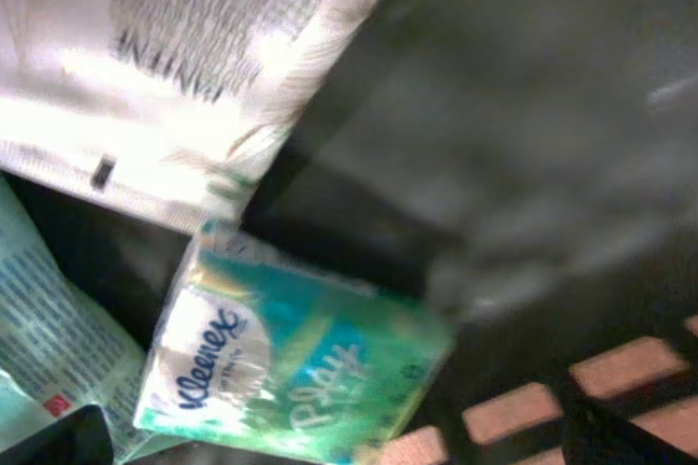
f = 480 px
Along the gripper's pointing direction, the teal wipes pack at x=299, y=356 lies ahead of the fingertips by 1 inch.
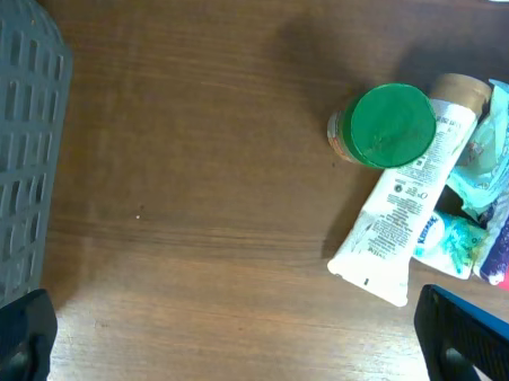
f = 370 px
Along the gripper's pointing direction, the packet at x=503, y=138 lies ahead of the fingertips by 9 inches.
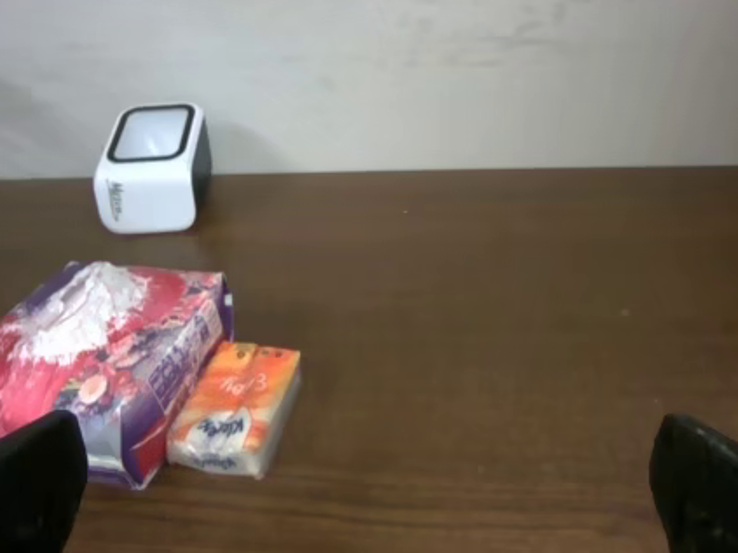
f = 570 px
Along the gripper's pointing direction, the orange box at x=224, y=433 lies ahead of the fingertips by 6 inches.
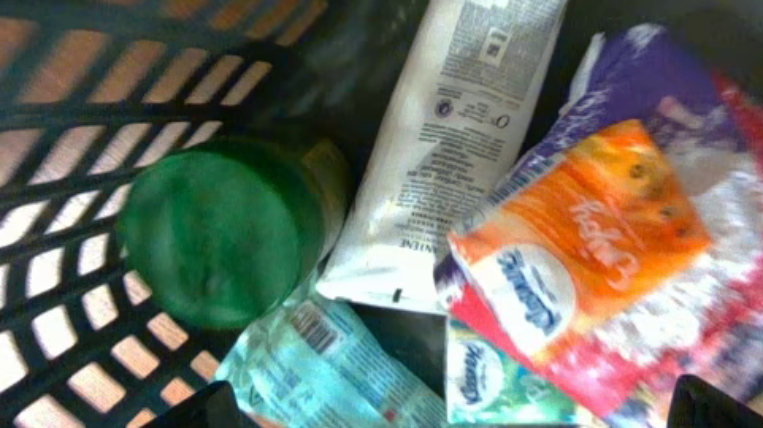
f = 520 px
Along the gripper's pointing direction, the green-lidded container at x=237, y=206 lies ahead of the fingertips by 3 inches.
